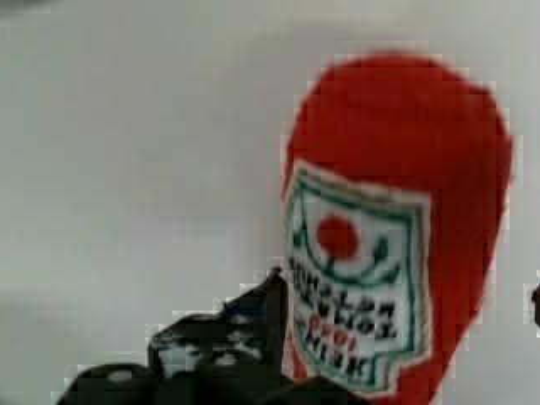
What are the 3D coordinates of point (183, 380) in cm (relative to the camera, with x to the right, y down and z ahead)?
(-1.7, 3.6, 10.7)

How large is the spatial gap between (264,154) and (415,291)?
0.071m

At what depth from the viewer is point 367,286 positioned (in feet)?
0.532

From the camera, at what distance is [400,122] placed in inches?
5.99

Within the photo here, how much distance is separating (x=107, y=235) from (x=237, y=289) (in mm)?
53

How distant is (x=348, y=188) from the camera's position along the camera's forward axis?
157 millimetres

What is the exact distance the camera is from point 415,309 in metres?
0.162

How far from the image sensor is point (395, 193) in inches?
6.05

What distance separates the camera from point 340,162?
0.515 feet

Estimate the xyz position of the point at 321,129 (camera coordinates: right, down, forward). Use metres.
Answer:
(0.016, -0.023, 0.159)

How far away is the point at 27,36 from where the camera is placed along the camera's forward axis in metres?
0.186

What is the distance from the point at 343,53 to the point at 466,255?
0.080 meters

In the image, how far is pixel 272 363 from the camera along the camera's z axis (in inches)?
4.57

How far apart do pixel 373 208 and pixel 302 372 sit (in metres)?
0.064

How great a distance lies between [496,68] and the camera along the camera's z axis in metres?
0.173

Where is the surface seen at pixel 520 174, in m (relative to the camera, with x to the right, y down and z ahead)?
(0.089, -0.010, 0.179)

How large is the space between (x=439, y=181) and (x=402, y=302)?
40 mm
